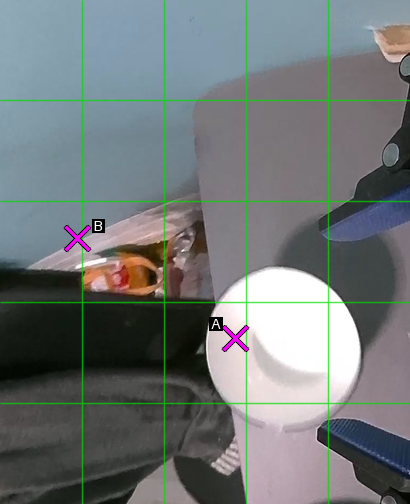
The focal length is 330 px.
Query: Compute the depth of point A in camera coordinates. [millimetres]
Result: 258 millimetres
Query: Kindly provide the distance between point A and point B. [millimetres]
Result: 661 millimetres
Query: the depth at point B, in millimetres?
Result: 808 millimetres
